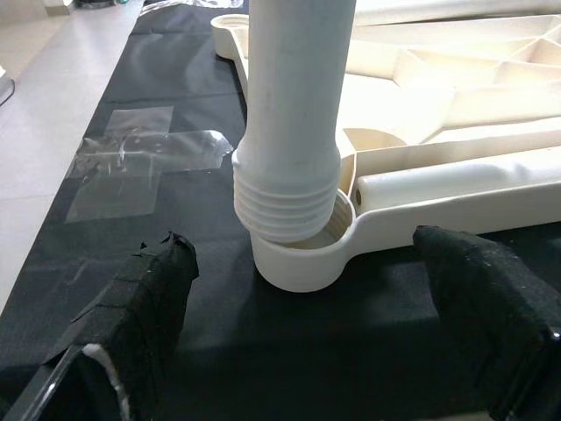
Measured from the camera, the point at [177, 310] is 8.6 cm away.
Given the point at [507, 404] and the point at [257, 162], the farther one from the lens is the point at [257, 162].
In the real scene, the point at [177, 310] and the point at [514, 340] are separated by 7.1 cm, point to point.
